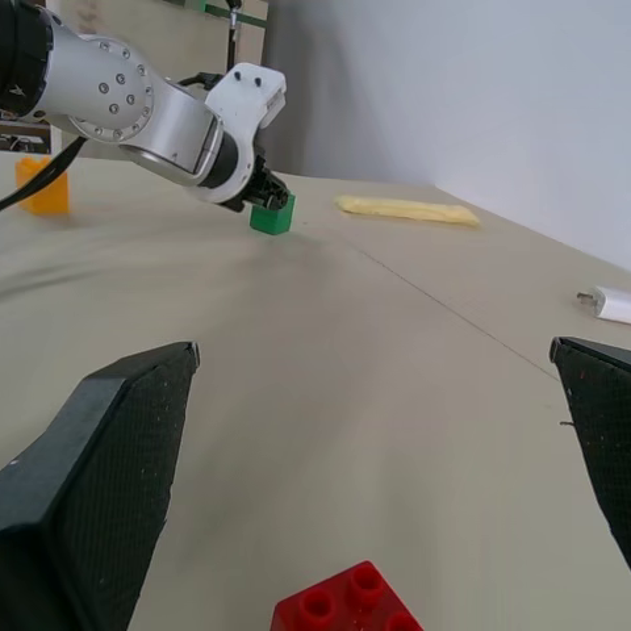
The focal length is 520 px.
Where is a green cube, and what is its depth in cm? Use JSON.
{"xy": [272, 222], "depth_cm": 50.4}
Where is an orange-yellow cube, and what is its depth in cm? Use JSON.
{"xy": [53, 200], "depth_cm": 43.6}
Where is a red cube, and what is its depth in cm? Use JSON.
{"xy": [354, 601], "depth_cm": 13.4}
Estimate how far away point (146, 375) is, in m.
0.079
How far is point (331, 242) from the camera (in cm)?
53.3
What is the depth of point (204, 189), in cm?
39.3
